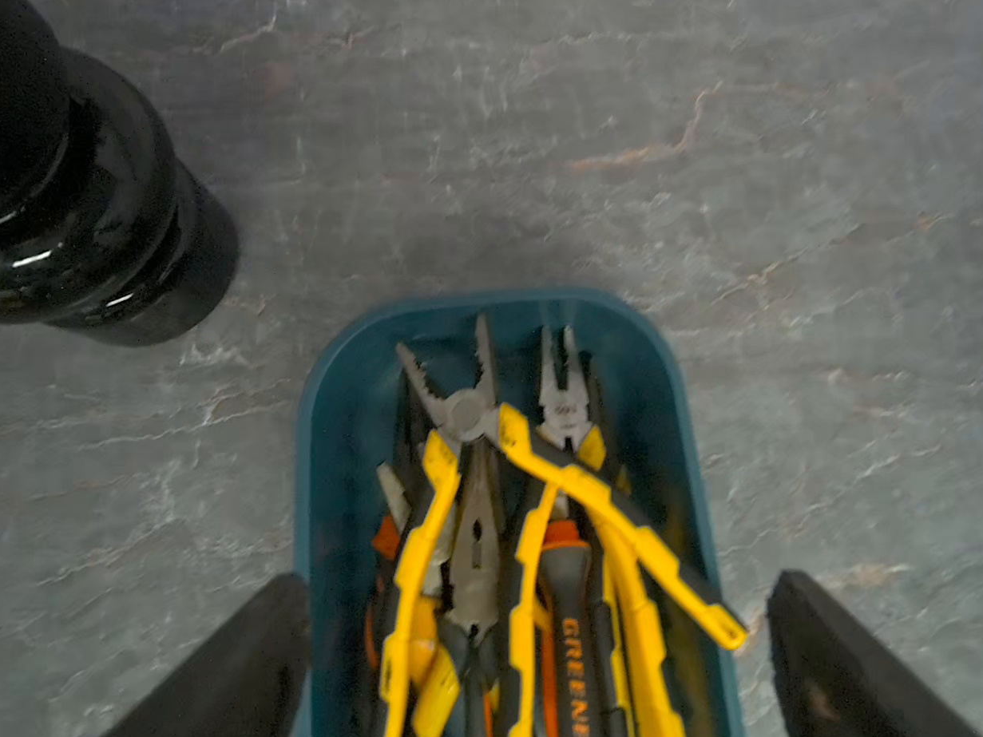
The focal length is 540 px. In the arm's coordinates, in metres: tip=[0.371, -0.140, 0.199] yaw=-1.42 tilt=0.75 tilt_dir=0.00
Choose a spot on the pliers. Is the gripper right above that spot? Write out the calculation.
Pliers: pixel (533, 557)
Going straight down, the gripper lands at: (482, 520)
Error right in the picture ≈ 0.020 m
Error up in the picture ≈ -0.013 m
Picture right, in the arm's axes = (cos(yaw), sin(yaw)) = (cos(-1.42), sin(-1.42)) = (0.150, -0.989)
Picture up, in the arm's axes = (-sin(yaw), cos(yaw)) = (0.989, 0.150)
Move = error right × picture right + error up × picture up = 0.020 × (0.150, -0.989) + (-0.013) × (0.989, 0.150) = (-0.010, -0.022) m
New position = tip + move = (0.371, -0.140) + (-0.010, -0.022) = (0.361, -0.162) m
Length of the move = √((-0.010)² + (-0.022)²) = 0.024 m
Lined up (within 0.02 m)? 0.024 ≥ 0.02, so no
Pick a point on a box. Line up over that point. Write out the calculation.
Box: pixel (323, 458)
Going straight down, the gripper lands at: (482, 520)
Error right in the picture ≈ -0.067 m
Error up in the picture ≈ 0.024 m
Picture right, in the arm's axes = (cos(yaw), sin(yaw)) = (cos(-1.42), sin(-1.42)) = (0.150, -0.989)
Picture up, in the arm's axes = (-sin(yaw), cos(yaw)) = (0.989, 0.150)
Move = error right × picture right + error up × picture up = -0.067 × (0.150, -0.989) + 0.024 × (0.989, 0.150) = (0.014, 0.070) m
New position = tip + move = (0.371, -0.140) + (0.014, 0.070) = (0.385, -0.070) m
Length of the move = √(0.014² + 0.070²) = 0.071 m
Lined up already (within 0.02 m)? 0.071 ≥ 0.02, so no
